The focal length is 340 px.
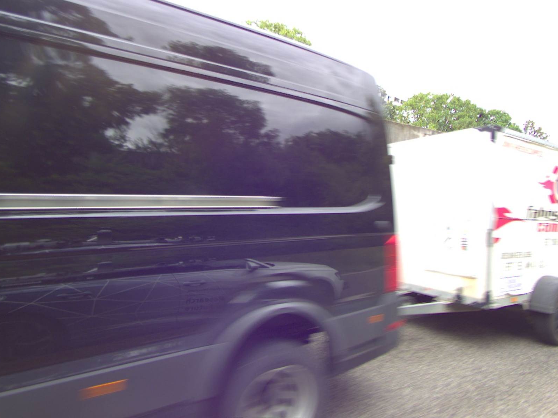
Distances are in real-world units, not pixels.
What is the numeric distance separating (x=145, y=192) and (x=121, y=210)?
5.5 inches

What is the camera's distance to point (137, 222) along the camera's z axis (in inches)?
62.0

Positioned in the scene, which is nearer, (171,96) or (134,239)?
(134,239)

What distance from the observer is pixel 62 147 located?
4.74ft

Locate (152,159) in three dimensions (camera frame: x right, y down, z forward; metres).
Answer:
(-0.62, -0.24, 1.66)

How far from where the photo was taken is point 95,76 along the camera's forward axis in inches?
61.0

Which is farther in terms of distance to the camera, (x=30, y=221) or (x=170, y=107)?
(x=170, y=107)

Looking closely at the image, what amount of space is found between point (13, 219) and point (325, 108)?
180 cm

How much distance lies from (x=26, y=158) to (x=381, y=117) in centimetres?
233

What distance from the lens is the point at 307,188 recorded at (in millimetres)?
2190

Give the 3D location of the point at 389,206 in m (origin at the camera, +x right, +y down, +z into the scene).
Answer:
(0.79, -0.01, 2.52)

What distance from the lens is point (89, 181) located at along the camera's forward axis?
1505mm

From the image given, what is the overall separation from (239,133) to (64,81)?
0.88 m

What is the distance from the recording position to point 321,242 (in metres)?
2.25

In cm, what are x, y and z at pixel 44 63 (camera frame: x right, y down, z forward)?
(-102, -61, 146)

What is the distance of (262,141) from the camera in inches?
78.4

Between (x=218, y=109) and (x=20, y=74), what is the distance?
864 mm

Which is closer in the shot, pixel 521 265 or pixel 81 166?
pixel 81 166

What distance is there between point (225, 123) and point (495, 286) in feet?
13.5

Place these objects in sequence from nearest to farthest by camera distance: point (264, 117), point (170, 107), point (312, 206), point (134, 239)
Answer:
point (134, 239)
point (170, 107)
point (264, 117)
point (312, 206)

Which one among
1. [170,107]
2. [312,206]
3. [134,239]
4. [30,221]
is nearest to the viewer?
[30,221]

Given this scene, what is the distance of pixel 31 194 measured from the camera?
1.39 metres

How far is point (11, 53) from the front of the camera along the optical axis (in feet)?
4.56
